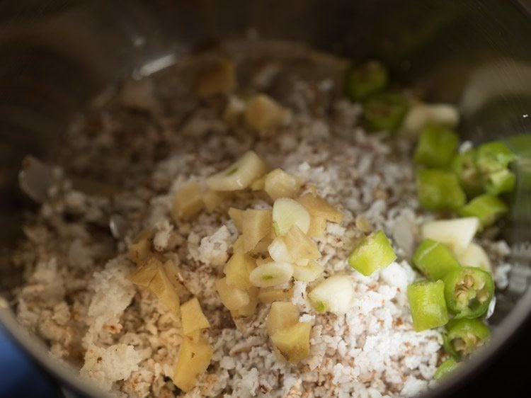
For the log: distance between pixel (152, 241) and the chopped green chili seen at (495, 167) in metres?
0.080 m
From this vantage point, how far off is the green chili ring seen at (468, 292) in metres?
0.204 m
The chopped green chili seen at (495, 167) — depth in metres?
0.220 m
